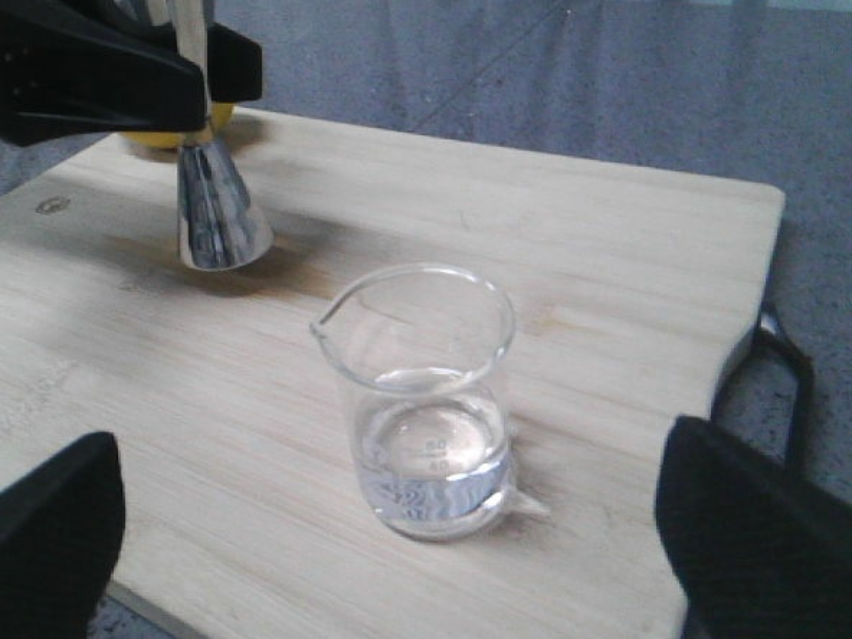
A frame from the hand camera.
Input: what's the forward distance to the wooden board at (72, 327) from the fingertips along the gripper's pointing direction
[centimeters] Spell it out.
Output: sixteen centimetres
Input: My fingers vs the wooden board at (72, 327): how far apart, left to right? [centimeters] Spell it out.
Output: left thirteen centimetres
